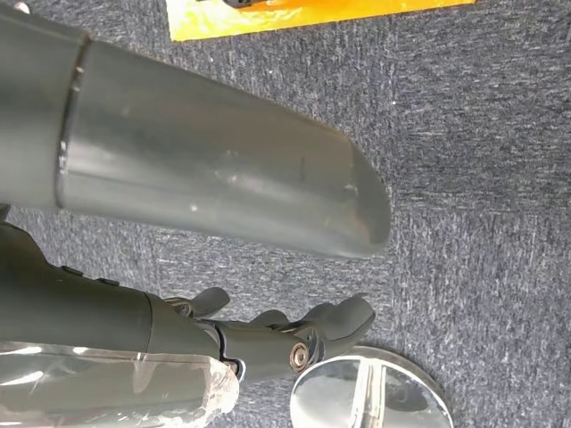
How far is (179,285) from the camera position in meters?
0.82

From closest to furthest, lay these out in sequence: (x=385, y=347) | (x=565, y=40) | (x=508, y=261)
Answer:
(x=565, y=40), (x=508, y=261), (x=385, y=347)

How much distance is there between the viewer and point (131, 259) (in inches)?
33.37

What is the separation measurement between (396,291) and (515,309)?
0.18 m

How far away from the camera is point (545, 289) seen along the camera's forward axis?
60.8 cm

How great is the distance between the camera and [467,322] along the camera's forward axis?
0.66m

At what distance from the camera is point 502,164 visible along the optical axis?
22.80 inches

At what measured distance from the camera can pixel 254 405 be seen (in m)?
0.85

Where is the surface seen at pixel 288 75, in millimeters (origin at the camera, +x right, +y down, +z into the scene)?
(5, -229, 637)

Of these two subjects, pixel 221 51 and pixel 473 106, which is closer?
pixel 473 106

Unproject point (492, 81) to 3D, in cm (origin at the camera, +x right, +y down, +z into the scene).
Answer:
(29.3, -18.7, 55.5)

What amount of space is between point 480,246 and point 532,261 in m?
0.08

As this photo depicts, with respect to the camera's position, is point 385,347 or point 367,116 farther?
point 385,347

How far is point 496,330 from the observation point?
647 mm

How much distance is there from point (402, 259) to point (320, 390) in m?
0.31

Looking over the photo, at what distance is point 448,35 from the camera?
0.56 metres

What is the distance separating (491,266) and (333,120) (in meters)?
0.34

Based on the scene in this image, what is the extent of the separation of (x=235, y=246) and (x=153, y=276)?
9.02 inches

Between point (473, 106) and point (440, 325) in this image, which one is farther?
point (440, 325)

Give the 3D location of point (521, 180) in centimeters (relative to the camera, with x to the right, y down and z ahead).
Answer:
(34.6, -4.9, 57.8)

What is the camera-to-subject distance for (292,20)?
0.61 m

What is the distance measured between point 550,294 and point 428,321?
0.610ft

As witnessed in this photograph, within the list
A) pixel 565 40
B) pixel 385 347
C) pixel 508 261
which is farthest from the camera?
pixel 385 347
